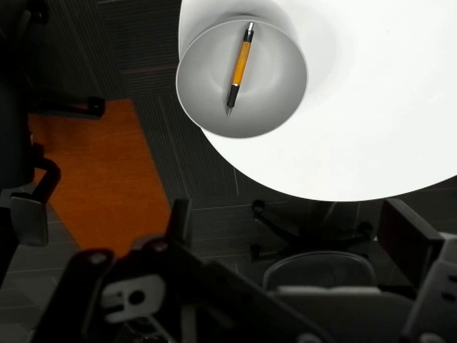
Measured across, the bowl comes to 6.6 inches.
